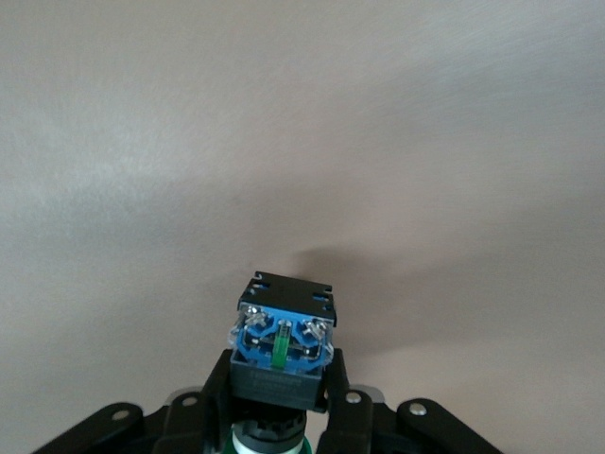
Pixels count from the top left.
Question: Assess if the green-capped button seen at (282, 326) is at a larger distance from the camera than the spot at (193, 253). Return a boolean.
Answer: False

